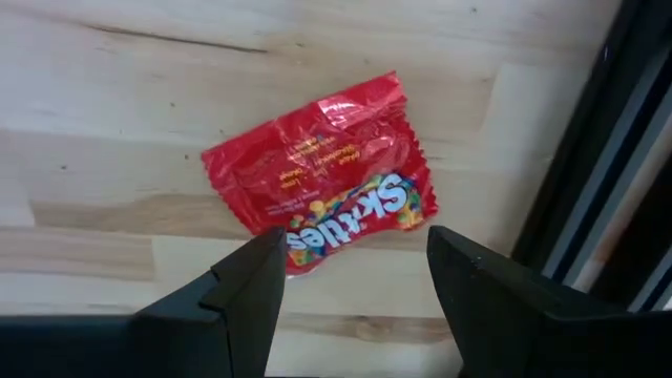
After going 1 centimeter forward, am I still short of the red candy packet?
Yep
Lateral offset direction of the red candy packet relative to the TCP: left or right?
Left, as far as I can tell.
